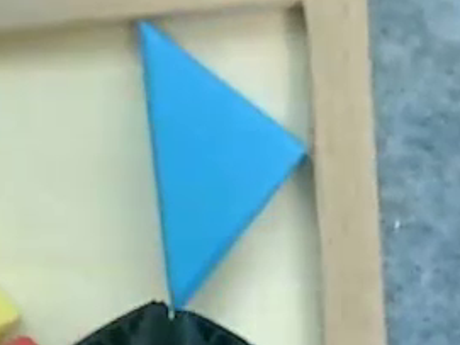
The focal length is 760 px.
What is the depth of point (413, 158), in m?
0.13
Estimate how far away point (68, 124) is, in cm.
13.3
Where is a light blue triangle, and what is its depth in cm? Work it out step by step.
Location: (223, 157)
Edge pixels: (155, 165), (303, 148)
Span in pixels = sqrt((303 - 155)^2 + (165 - 148)^2) = 149 px
Physical span ≈ 2.4 cm
Depth = focal length * physical span / span in pixels = 760 * 2.4 / 149 = 12.2 cm
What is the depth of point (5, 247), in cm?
13.5
